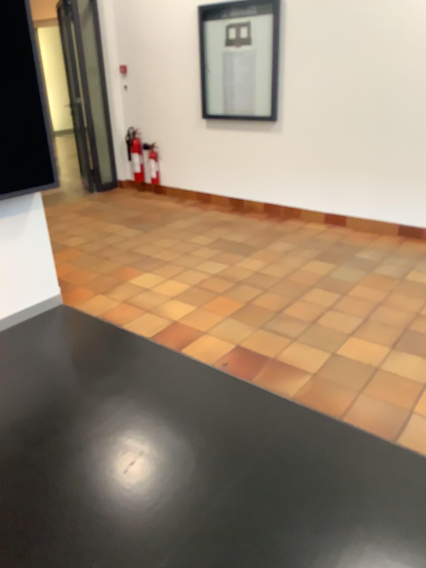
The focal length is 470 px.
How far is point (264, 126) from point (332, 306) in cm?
256

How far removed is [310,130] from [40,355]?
11.1ft

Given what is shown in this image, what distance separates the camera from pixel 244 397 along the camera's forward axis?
2330 mm

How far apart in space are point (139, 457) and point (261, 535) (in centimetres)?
60

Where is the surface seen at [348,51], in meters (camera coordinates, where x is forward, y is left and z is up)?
(4.20, -1.22, 2.03)

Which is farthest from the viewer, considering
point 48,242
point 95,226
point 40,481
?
point 95,226

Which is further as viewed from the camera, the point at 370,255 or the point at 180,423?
the point at 370,255

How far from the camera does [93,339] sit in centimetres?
285

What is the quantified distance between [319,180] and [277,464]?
348cm

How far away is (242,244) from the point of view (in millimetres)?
4332

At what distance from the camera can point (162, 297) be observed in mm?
3357

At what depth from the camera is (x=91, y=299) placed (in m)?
3.34

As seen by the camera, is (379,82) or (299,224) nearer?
(379,82)

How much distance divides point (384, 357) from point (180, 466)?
4.32ft

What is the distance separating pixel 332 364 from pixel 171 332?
99 cm

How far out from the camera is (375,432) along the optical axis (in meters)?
2.06

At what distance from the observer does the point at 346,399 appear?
2.29 meters

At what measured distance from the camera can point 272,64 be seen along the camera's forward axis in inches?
186

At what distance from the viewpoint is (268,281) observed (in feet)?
11.7

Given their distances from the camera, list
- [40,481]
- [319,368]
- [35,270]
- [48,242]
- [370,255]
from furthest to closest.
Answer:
[48,242] → [370,255] → [35,270] → [319,368] → [40,481]

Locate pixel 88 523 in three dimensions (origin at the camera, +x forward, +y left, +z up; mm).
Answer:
(1687, 444, -886)

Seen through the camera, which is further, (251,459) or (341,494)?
(251,459)

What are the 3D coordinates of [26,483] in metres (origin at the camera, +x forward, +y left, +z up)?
(1.86, 0.74, -0.82)
